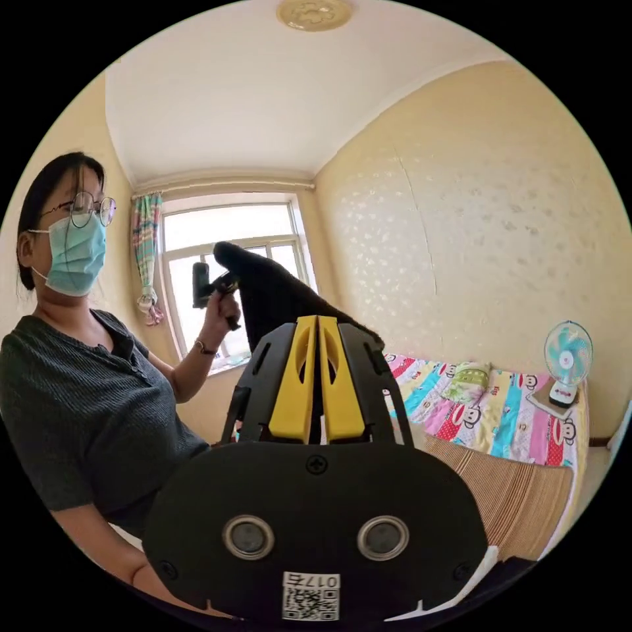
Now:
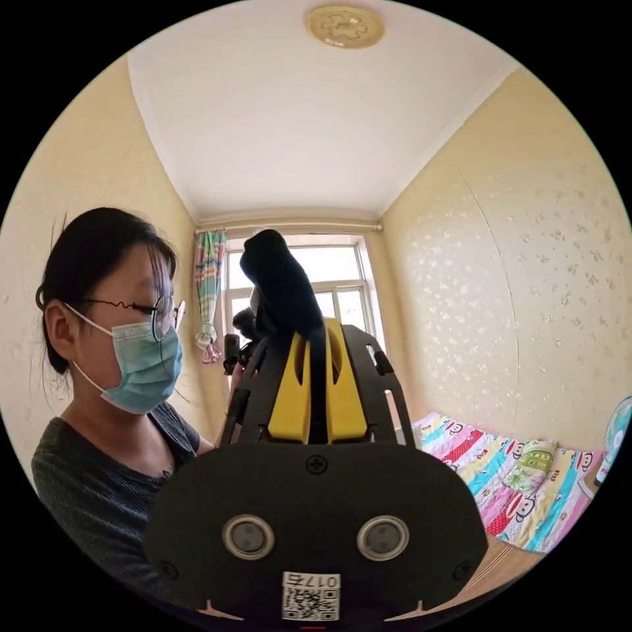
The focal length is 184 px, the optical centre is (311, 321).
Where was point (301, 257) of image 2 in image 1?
[235, 214]
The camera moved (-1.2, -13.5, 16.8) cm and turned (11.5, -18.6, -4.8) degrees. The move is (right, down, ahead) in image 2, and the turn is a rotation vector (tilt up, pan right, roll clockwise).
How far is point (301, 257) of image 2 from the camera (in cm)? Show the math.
Match in image 1: (235, 214)
Lens distortion: too large to triangulate
Depth ~ 195.5 cm
